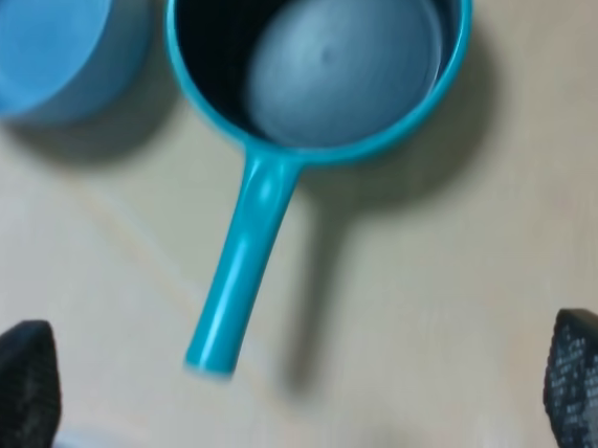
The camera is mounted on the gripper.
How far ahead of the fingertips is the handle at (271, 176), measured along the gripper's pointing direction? About 3.9 in along the axis.
